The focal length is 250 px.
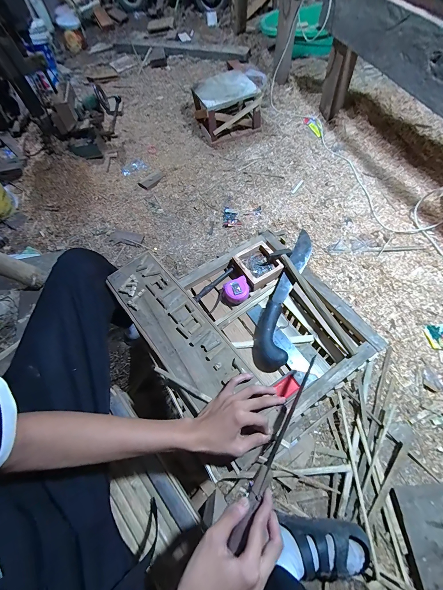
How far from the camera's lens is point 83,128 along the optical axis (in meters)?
1.314

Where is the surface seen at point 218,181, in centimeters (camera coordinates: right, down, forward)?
(-1.6, -61.7, 136.3)

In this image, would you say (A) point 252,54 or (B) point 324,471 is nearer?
(B) point 324,471

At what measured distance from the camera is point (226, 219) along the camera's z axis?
1.224 metres

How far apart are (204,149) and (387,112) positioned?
1071mm

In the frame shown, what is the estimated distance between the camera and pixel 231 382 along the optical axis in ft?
1.498

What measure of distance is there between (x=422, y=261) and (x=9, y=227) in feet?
6.197

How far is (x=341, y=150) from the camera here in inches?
56.86

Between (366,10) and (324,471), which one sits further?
(366,10)

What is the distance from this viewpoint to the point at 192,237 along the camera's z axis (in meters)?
1.204

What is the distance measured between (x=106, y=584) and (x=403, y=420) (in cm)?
86.0

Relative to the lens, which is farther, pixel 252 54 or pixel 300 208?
pixel 252 54

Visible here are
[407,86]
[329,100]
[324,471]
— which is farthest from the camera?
[329,100]

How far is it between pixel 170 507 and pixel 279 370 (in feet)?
1.048

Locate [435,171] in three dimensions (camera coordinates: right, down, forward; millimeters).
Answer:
(991, -573, 1158)

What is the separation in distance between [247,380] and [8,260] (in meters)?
0.987

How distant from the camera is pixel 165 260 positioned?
1.124 meters

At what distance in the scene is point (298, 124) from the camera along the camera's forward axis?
1596mm

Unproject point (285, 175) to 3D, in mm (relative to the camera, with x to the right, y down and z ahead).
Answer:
(342, -639, 1343)

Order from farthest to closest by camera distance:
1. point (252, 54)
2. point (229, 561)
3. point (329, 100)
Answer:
point (252, 54), point (329, 100), point (229, 561)

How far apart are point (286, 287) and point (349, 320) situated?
0.500 feet

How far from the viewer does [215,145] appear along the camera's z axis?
155.4 cm

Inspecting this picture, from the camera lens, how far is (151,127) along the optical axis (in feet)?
5.543
